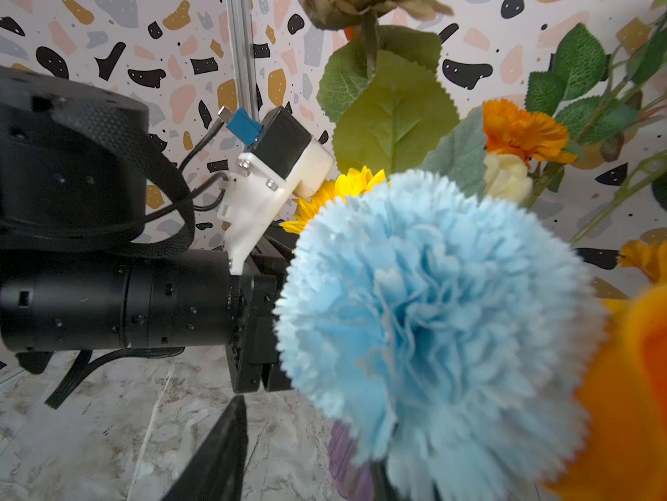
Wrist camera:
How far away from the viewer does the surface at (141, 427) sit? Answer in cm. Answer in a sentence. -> Its depth is about 35.4 cm.
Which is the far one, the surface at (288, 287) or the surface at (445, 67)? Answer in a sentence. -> The surface at (445, 67) is more distant.
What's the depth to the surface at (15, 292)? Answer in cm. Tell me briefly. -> Roughly 11.1 cm from the viewpoint.
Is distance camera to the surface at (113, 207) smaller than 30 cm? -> Yes
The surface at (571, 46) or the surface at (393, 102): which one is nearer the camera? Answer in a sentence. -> The surface at (393, 102) is the nearer one.
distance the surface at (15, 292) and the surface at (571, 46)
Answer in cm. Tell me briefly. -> About 34.3 cm.
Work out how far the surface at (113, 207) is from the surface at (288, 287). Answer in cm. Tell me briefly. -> About 9.4 cm, straight-line.
